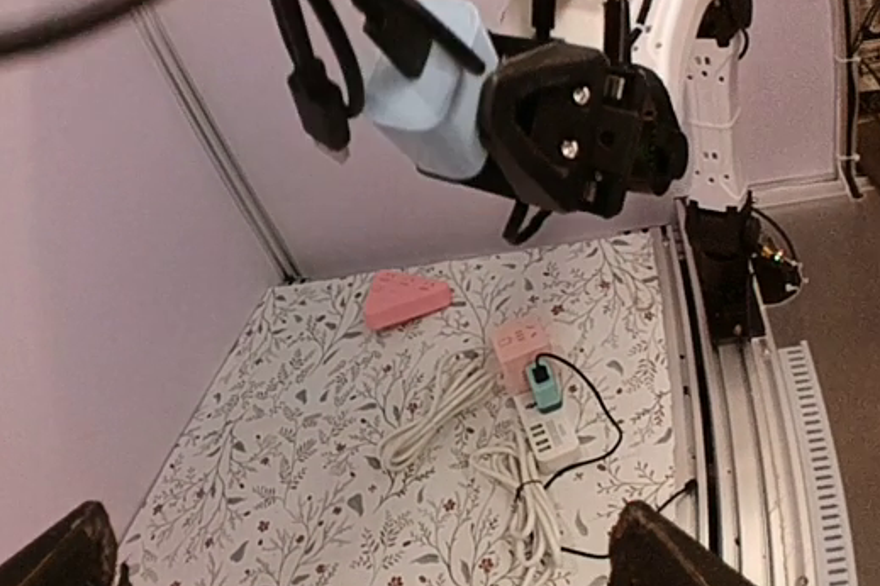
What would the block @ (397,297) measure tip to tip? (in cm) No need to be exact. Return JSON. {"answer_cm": 13}
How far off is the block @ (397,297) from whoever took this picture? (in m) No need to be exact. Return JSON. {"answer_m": 0.87}
